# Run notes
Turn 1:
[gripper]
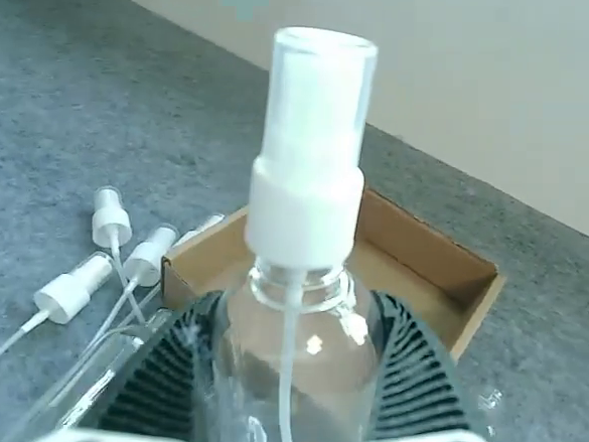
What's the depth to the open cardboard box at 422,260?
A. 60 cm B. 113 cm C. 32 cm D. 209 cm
C. 32 cm
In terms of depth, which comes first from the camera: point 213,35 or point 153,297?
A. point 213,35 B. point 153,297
B. point 153,297
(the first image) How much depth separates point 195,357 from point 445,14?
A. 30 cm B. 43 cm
A. 30 cm
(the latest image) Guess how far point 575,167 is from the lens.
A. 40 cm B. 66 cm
A. 40 cm
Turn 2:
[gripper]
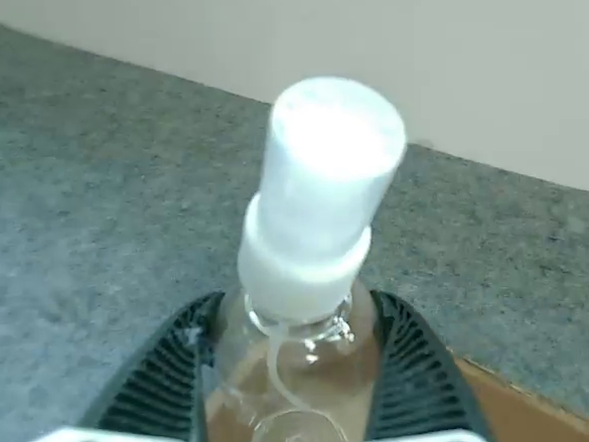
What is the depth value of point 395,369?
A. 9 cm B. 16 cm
A. 9 cm
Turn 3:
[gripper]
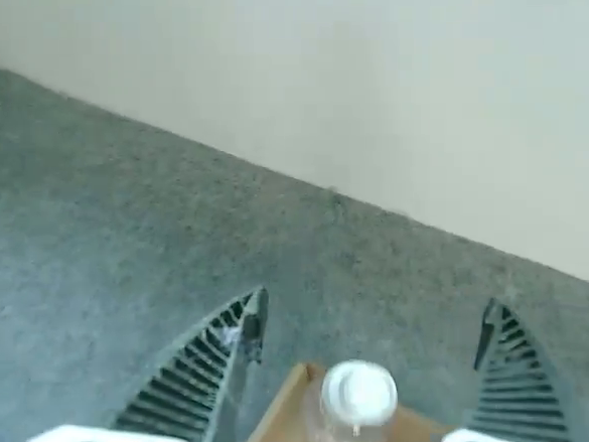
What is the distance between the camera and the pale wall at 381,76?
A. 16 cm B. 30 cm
B. 30 cm
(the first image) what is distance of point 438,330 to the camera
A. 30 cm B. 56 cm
A. 30 cm
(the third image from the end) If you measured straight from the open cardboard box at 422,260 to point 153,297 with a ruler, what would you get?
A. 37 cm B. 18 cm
B. 18 cm
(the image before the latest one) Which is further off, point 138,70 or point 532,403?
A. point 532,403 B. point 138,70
B. point 138,70
